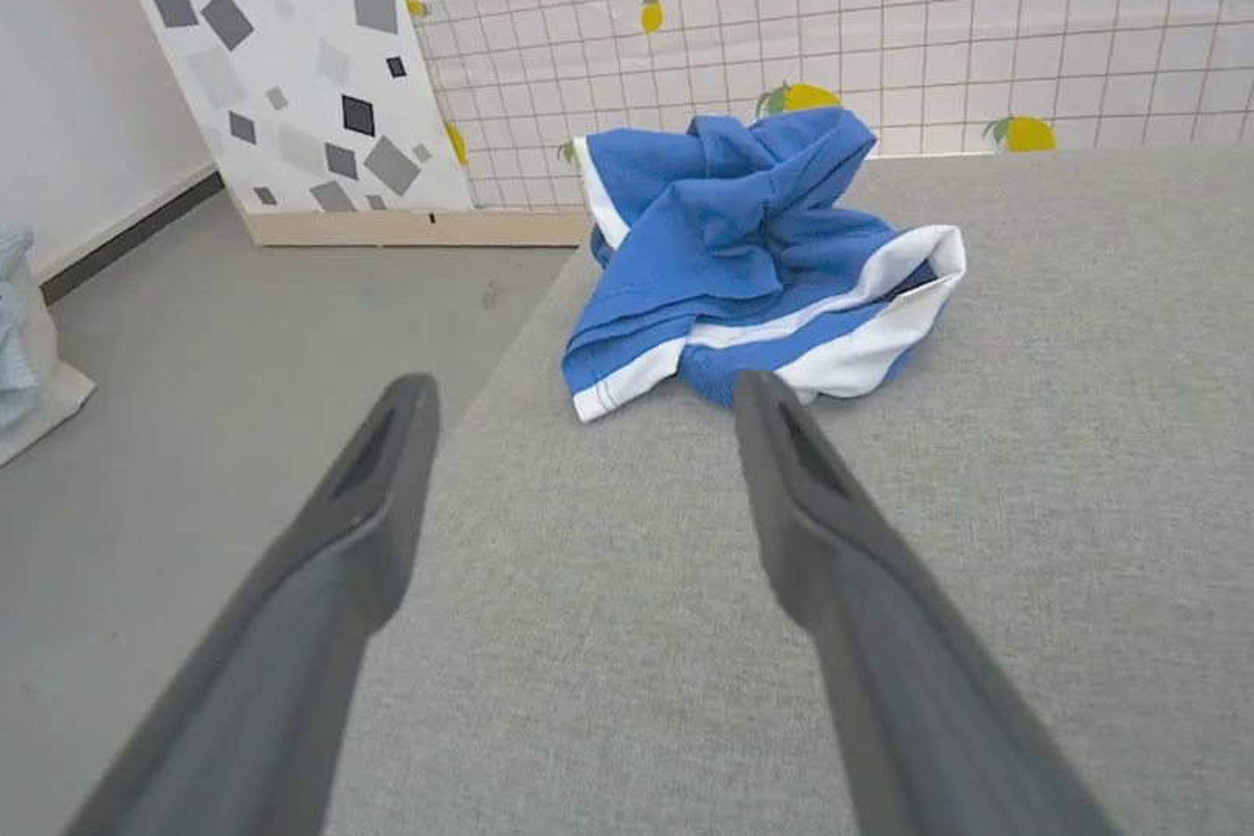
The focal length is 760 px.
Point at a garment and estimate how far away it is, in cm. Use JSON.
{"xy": [763, 279], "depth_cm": 36.7}
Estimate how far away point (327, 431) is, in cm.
104.1
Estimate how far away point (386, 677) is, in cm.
30.8
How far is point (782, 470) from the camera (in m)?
0.090
